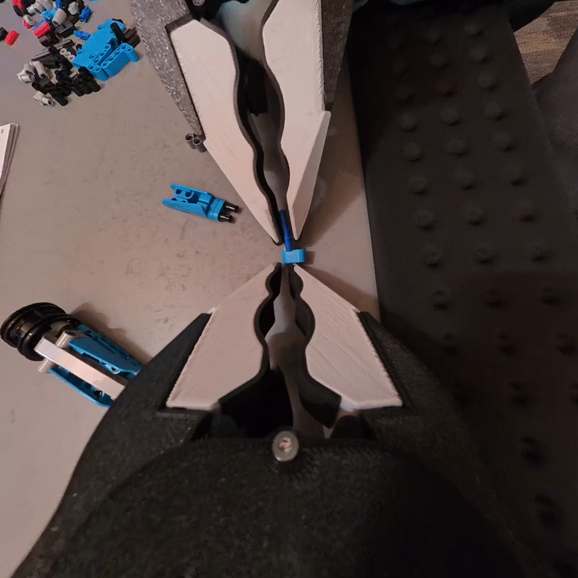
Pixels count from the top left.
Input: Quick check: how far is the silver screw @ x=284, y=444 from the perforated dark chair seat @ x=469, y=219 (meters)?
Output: 0.141 m
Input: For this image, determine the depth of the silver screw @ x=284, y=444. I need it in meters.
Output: 0.056 m
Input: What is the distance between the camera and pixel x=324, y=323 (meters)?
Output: 0.090 m
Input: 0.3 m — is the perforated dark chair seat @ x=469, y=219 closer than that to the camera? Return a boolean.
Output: true
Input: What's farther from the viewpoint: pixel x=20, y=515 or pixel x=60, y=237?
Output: pixel x=60, y=237
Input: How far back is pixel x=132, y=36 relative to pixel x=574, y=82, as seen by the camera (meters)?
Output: 0.075 m
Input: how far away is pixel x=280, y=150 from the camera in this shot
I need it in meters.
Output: 0.118 m
